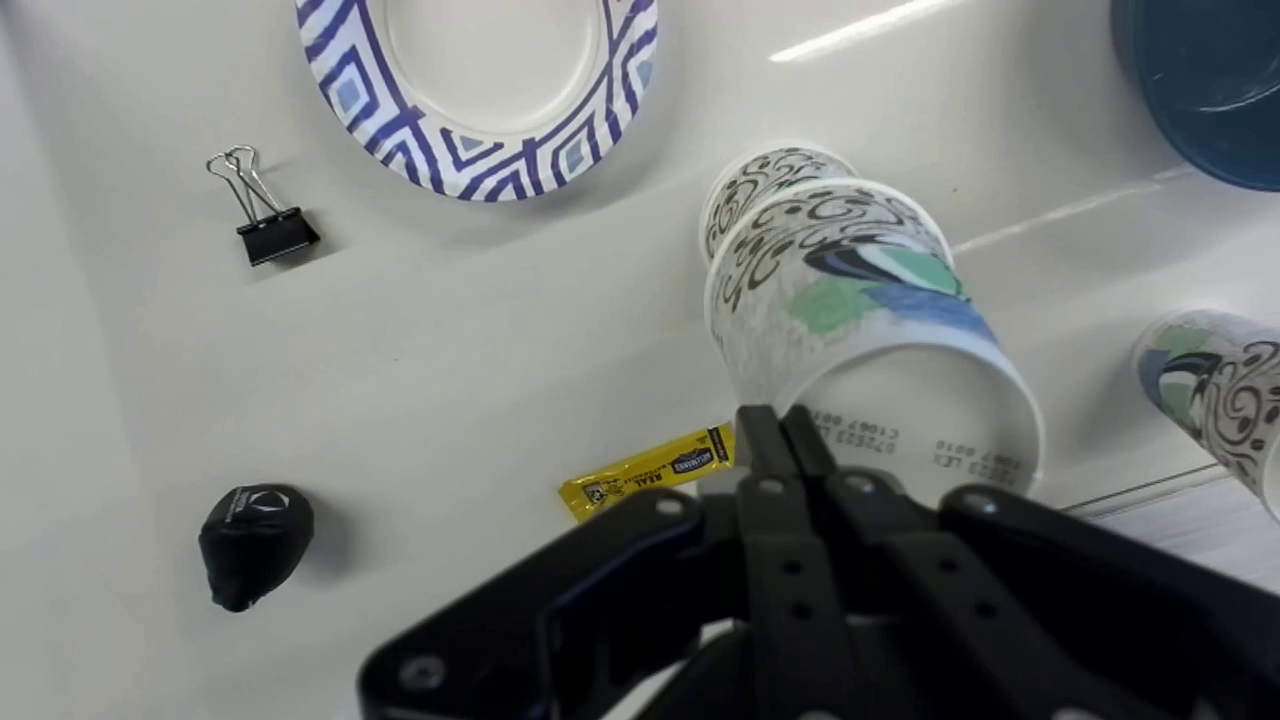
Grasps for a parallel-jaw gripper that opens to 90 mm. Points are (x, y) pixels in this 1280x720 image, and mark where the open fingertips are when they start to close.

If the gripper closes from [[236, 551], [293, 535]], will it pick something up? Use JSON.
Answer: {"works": false, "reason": "too_narrow"}

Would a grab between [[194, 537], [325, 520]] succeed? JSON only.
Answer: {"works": true}

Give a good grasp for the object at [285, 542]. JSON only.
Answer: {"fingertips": [[194, 503], [318, 567]]}

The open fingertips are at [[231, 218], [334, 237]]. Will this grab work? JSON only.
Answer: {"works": true}

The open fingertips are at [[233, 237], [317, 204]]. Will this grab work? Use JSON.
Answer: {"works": true}

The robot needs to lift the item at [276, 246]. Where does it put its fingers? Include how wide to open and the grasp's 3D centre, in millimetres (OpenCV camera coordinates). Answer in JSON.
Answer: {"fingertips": [[227, 254], [337, 211]], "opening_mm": 63, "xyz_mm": [-185, -67, 373]}

